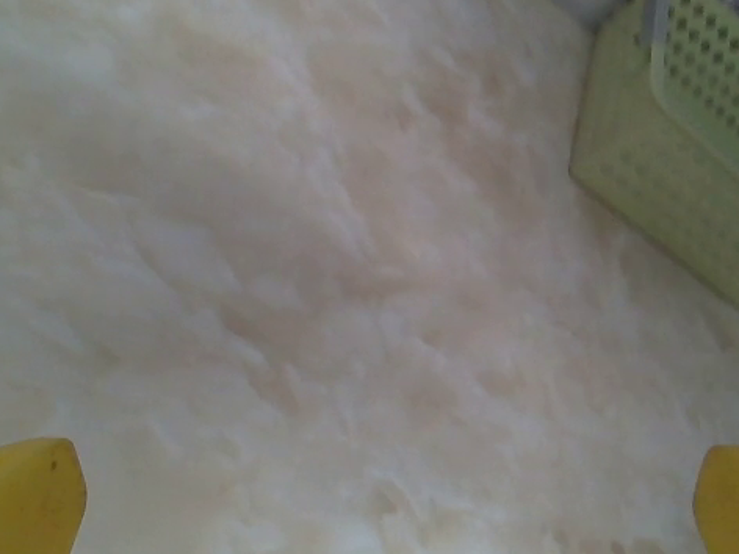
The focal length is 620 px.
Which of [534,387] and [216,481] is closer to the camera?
[216,481]

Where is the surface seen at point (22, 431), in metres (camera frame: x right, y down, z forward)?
(-0.111, 0.049, 0.200)

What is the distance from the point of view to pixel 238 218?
272 mm

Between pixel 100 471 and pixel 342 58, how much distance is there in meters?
0.25

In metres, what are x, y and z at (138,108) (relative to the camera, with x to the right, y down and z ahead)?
(-0.102, -0.074, 0.270)

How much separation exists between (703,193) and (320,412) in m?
0.29

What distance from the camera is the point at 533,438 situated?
0.995ft

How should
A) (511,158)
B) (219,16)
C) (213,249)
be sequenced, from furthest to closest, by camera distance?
(511,158), (219,16), (213,249)

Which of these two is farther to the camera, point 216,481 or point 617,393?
point 617,393

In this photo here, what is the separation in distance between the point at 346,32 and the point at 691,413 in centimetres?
31.2

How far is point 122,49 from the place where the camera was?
0.913 feet

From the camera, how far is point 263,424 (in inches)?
9.45

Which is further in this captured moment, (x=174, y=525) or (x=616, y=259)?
(x=616, y=259)

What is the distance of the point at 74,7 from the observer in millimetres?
274

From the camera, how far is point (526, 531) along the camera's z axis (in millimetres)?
280

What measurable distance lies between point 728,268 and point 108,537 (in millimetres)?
416

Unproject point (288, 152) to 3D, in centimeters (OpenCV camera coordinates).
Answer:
(-3.9, -6.1, 30.2)

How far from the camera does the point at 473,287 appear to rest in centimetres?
32.7

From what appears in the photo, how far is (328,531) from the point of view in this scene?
9.28 inches

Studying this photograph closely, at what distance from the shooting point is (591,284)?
1.241 feet

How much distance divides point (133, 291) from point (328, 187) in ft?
0.36

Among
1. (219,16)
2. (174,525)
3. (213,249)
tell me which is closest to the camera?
(174,525)

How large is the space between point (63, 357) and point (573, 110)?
1.261 feet
